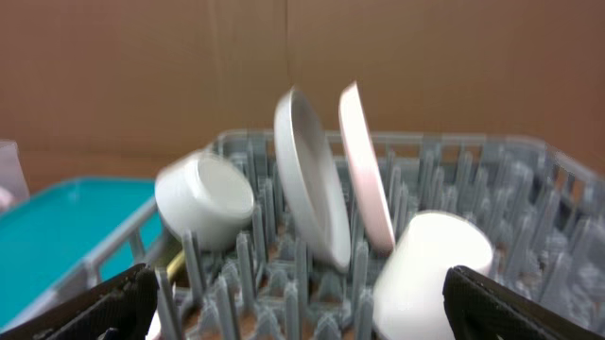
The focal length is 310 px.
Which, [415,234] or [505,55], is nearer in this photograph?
[415,234]

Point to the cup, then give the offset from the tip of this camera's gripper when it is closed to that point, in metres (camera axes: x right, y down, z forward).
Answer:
[430,275], offset (0.085, 0.035, 0.104)

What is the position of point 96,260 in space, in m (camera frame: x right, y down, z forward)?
(-0.159, 0.072, 0.238)

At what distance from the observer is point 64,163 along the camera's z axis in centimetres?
67.8

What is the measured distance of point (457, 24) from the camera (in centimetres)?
49.3

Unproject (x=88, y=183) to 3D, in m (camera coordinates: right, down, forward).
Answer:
(-0.392, 0.028, 0.564)

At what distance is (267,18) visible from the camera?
1.788 ft

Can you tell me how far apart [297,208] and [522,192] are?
0.39 meters

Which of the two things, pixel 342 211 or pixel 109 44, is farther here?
pixel 109 44

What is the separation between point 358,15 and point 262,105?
239 mm

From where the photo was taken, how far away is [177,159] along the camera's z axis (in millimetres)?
687

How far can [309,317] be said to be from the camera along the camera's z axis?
280 millimetres

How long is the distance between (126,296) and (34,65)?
85.8 centimetres

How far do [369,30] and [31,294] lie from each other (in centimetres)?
58.6

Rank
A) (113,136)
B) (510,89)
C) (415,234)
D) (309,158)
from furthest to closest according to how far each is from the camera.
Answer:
(113,136)
(510,89)
(309,158)
(415,234)

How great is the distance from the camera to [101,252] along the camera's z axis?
0.24 metres

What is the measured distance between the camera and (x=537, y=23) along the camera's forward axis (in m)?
0.47

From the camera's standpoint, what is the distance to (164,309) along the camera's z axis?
24.0 centimetres
